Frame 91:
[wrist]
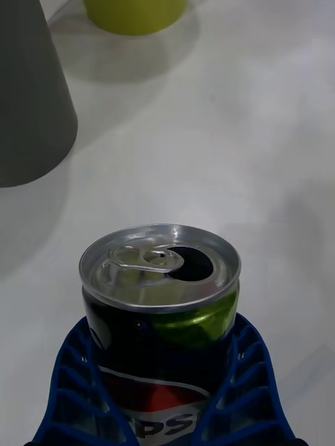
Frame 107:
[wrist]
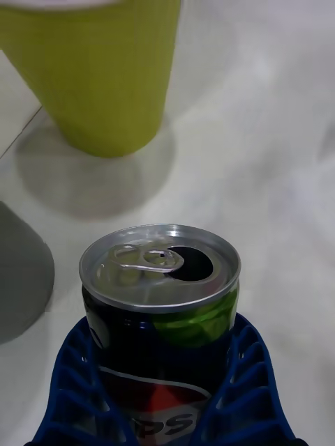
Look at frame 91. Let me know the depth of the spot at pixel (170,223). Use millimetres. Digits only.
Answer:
292
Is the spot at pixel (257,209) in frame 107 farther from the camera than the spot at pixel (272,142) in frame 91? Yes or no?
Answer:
Yes
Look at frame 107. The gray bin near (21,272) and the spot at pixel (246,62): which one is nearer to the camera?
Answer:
gray bin near (21,272)
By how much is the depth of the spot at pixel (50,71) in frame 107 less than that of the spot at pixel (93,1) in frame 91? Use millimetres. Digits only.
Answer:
136
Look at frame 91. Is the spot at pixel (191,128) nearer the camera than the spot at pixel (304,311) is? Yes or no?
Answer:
No
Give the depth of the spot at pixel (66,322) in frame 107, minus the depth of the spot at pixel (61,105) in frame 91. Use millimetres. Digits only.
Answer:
44
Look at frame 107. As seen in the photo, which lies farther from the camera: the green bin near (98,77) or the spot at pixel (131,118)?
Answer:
spot at pixel (131,118)
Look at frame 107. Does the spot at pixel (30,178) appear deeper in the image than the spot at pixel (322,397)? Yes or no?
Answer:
Yes
